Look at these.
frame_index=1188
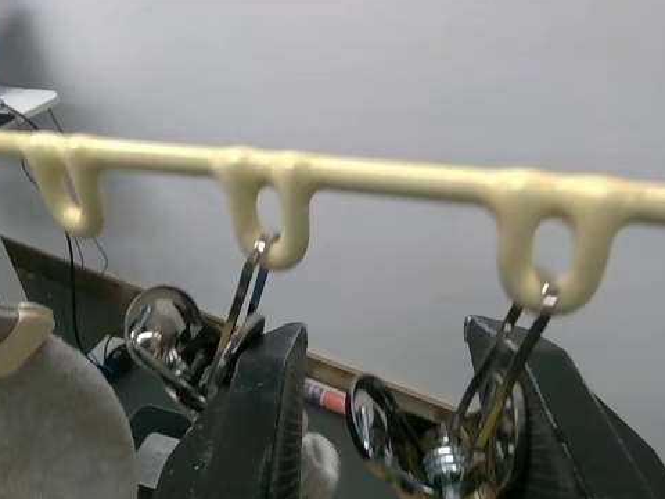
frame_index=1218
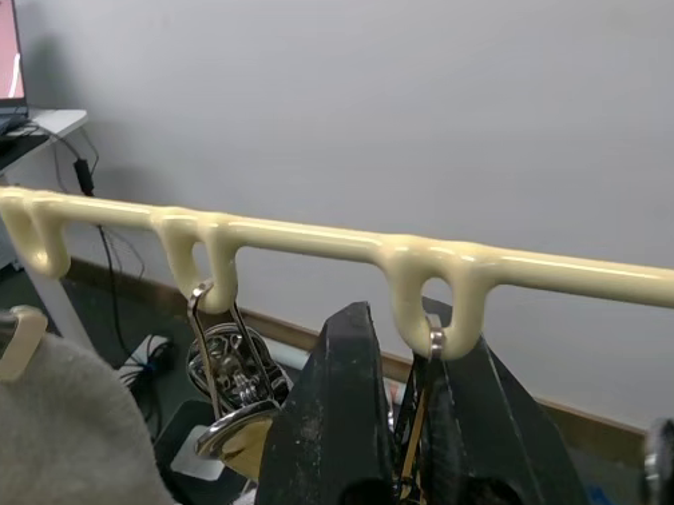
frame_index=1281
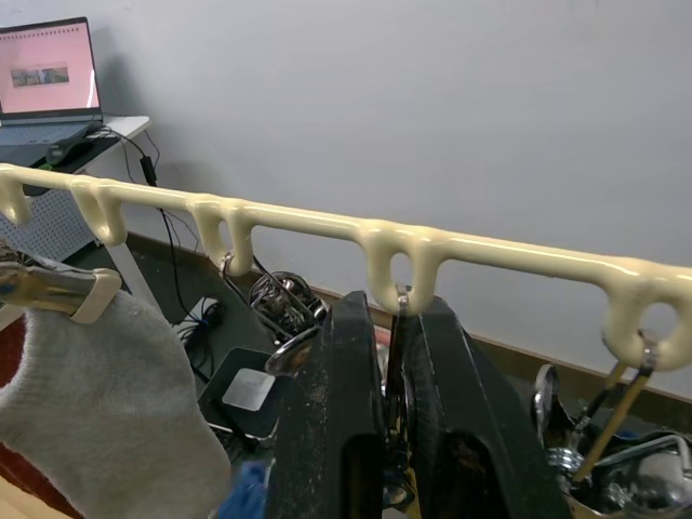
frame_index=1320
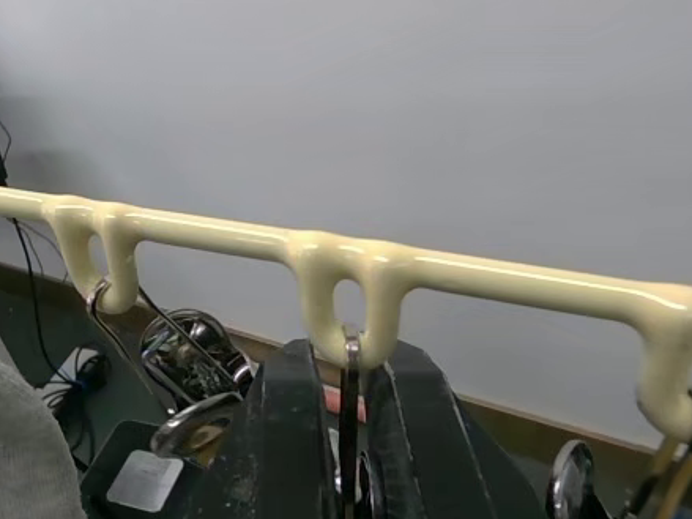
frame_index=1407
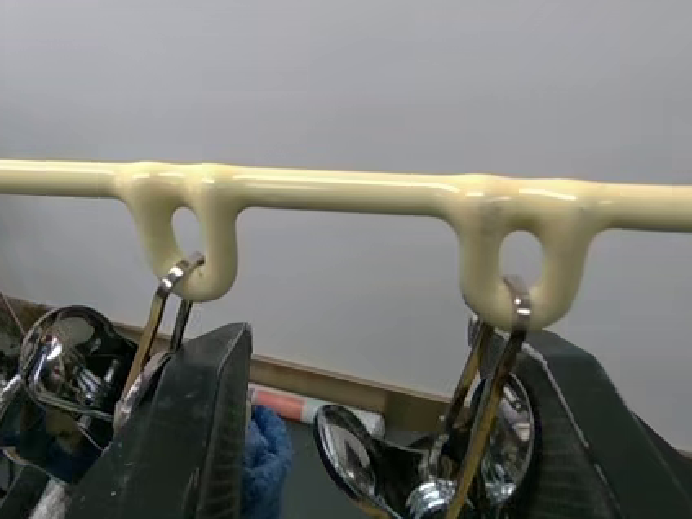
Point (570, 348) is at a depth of 82 mm.
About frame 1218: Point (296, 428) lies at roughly 67 mm from the camera.
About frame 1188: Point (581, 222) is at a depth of 67 mm.
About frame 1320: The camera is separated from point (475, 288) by 75 mm.
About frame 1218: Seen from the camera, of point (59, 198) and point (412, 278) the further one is point (59, 198).
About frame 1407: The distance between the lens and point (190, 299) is 102 mm.
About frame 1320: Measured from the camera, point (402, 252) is 77 mm away.
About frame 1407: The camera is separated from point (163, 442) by 66 mm.
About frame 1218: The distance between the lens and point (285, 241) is 83 mm.
